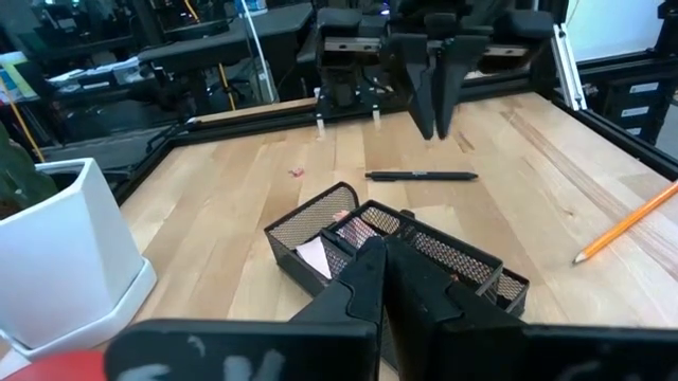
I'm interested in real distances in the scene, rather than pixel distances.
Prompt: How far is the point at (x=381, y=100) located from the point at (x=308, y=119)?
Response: 149mm

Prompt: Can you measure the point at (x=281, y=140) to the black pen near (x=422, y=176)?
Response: 301mm

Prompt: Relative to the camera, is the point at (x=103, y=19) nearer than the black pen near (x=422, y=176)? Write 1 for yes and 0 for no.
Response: 0

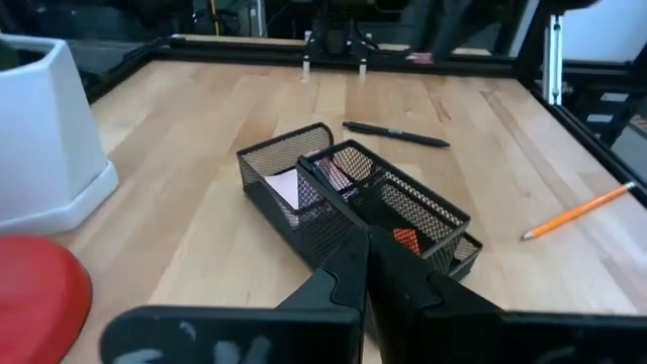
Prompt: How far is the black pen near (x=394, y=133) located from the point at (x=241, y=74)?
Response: 332mm

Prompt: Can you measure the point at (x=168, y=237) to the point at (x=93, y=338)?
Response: 95mm

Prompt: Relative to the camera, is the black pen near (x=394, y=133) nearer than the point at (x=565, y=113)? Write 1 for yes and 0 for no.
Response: 1

